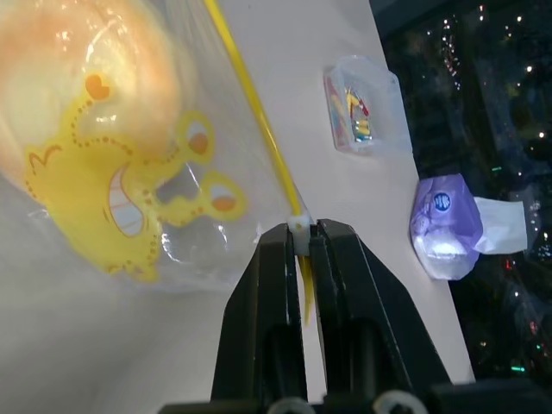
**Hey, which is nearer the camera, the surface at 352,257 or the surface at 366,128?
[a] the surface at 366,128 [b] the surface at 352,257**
[b] the surface at 352,257

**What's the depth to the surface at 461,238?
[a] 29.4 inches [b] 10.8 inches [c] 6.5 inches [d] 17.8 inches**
[d] 17.8 inches

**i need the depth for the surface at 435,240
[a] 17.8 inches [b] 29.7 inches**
[a] 17.8 inches

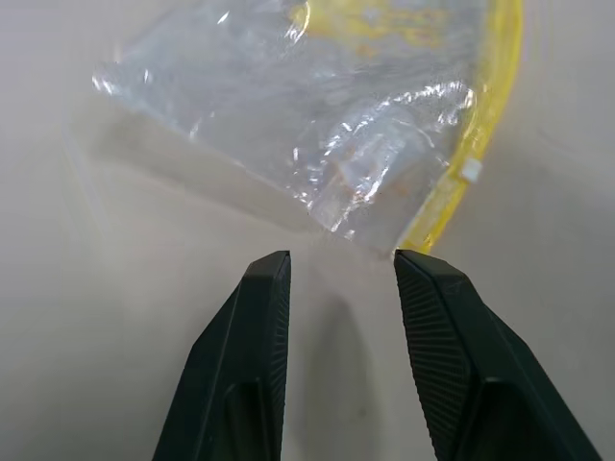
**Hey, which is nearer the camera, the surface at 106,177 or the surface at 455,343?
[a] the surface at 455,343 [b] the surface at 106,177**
[a] the surface at 455,343

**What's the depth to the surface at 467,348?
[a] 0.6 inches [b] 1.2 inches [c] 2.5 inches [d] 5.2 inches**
[c] 2.5 inches

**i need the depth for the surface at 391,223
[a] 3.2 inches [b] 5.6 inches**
[b] 5.6 inches

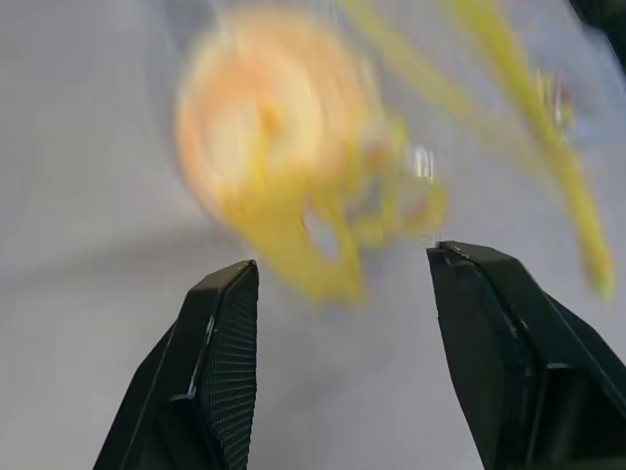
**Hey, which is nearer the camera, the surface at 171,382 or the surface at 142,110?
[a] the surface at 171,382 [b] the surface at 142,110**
[a] the surface at 171,382

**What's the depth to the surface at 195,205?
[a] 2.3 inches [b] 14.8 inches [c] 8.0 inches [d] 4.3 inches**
[c] 8.0 inches

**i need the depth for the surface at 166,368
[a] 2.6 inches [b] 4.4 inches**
[a] 2.6 inches

